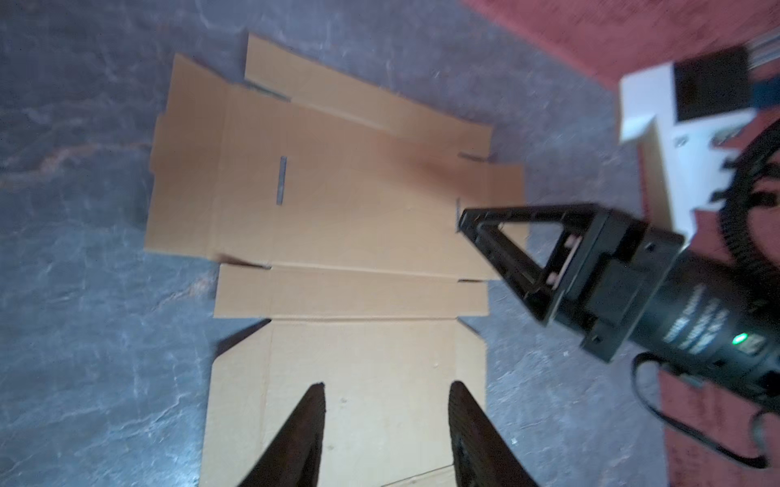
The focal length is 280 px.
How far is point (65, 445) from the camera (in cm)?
16.7
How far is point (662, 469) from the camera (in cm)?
47.4
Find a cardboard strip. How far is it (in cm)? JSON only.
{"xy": [285, 73], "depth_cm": 25.0}
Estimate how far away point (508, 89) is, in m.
0.391
